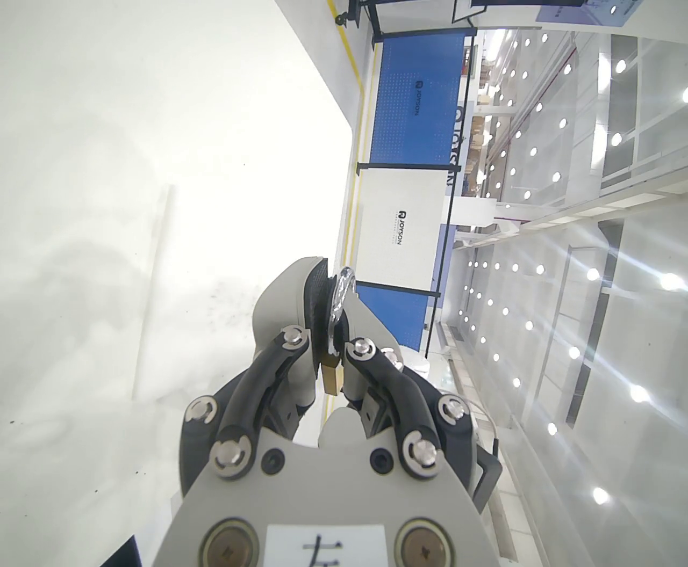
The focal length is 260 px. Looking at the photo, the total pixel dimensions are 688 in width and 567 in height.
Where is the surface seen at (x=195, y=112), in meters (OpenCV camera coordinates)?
(-0.126, -0.156, 0.224)

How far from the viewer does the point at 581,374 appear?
3.54 m

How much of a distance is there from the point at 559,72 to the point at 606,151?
1.91 m

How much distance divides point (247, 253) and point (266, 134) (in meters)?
0.15

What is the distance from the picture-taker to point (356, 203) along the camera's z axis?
3192 mm

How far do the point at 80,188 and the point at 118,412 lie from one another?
0.18m

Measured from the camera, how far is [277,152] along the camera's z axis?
1.162 ft

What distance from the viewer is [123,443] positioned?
8.59 inches

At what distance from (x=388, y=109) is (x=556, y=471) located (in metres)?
5.39

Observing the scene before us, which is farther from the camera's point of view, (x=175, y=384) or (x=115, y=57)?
(x=175, y=384)

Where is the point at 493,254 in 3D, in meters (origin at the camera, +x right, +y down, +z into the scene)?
(3.678, -0.705, 5.869)

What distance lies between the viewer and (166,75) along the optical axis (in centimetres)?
19.1

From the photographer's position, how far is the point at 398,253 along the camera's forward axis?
10.245 feet

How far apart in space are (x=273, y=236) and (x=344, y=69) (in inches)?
102.82

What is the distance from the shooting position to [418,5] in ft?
7.55

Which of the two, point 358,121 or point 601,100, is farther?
point 601,100

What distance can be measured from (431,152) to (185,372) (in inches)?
127.14

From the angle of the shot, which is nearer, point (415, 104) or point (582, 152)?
point (415, 104)

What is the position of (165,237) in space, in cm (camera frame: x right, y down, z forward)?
(-14.9, -4.2, 22.2)

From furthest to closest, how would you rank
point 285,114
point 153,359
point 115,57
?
point 285,114 > point 153,359 > point 115,57

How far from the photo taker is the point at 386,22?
2.58m

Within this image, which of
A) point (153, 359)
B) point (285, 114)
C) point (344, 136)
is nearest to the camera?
point (153, 359)

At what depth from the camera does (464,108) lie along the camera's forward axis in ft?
8.58
